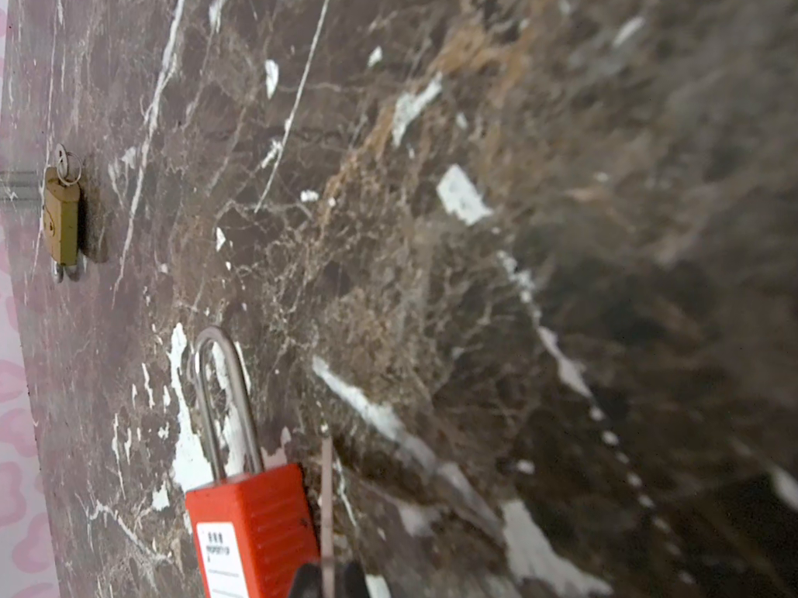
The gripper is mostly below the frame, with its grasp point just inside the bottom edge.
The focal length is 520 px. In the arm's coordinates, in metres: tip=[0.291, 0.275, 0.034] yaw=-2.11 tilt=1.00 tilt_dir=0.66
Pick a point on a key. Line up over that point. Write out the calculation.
Key: pixel (326, 499)
Going straight down, the gripper lands at: (414, 546)
Gap right in the picture ≈ -0.018 m
Gap up in the picture ≈ 0.004 m
Picture right, in the arm's axes = (cos(yaw), sin(yaw)) = (cos(-2.11), sin(-2.11)) = (-0.513, -0.858)
Picture up, in the arm's axes = (-sin(yaw), cos(yaw)) = (0.858, -0.513)
Move = gap right × picture right + gap up × picture up = -0.018 × (-0.513, -0.858) + 0.004 × (0.858, -0.513) = (0.013, 0.013) m
New position = tip + move = (0.291, 0.275) + (0.013, 0.013) = (0.304, 0.288) m
Distance to move = √(0.013² + 0.013²) = 0.018 m
Lined up before moving (within 0.02 m)? 0.018 < 0.02, so yes
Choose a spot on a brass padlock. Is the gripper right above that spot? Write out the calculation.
Brass padlock: pixel (61, 220)
Going straight down, the gripper lands at: (414, 546)
Gap right in the picture ≈ -0.261 m
Gap up in the picture ≈ 0.058 m
Picture right, in the arm's axes = (cos(yaw), sin(yaw)) = (cos(-2.11), sin(-2.11)) = (-0.513, -0.858)
Picture up, in the arm's axes = (-sin(yaw), cos(yaw)) = (0.858, -0.513)
Move = gap right × picture right + gap up × picture up = -0.261 × (-0.513, -0.858) + 0.058 × (0.858, -0.513) = (0.184, 0.194) m
New position = tip + move = (0.291, 0.275) + (0.184, 0.194) = (0.475, 0.469) m
Distance to move = √(0.184² + 0.194²) = 0.267 m
Lined up (within 0.02 m)? 0.267 ≥ 0.02, so no
